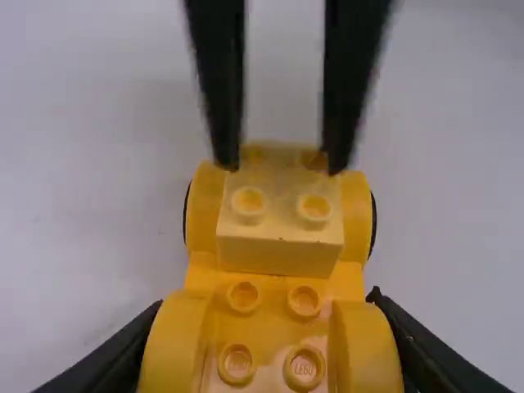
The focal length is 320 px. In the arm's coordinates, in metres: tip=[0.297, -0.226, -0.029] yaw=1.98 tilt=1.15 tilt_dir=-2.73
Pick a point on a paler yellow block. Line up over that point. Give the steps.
Paler yellow block: at (281, 256)
Where the gripper would land: (270, 315)
Error right in the image ≈ 0.003 m
Error up in the image ≈ 0.009 m
Image right, in the arm's axes = (cos(yaw), sin(yaw)) = (cos(1.98), sin(1.98)) = (-0.398, 0.917)
Image up, in the arm's axes = (-sin(yaw), cos(yaw)) = (-0.917, -0.398)
Move = error right × image right + error up × image up = 0.003 × (-0.398, 0.917) + 0.009 × (-0.917, -0.398) = (-0.009, -0.001) m
Goal = tip + move = (0.297, -0.226) + (-0.009, -0.001) = (0.288, -0.227) m
Distance to move = √((-0.009)² + (-0.001)²) = 0.009 m
Lined up to begin with (within 0.02 m)? 0.009 < 0.02, so yes
